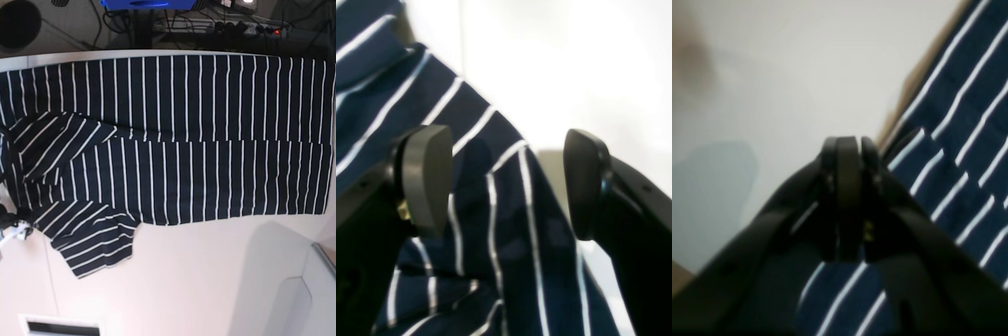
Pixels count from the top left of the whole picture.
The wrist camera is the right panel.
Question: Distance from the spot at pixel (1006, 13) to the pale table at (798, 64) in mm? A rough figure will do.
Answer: around 163 millimetres

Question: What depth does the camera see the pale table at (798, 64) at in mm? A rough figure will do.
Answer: around 213 millimetres

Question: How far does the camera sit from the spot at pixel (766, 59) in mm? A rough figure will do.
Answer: around 212 millimetres

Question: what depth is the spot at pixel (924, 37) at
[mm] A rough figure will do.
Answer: around 219 millimetres

